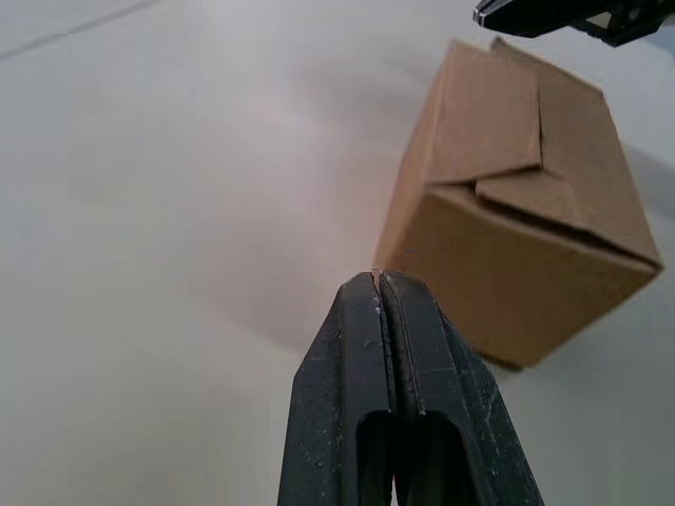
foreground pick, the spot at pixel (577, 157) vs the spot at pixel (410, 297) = the spot at pixel (410, 297)
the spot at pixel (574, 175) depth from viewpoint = 12.6 cm
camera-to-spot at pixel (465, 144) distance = 12.1 cm
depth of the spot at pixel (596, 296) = 11.8 cm
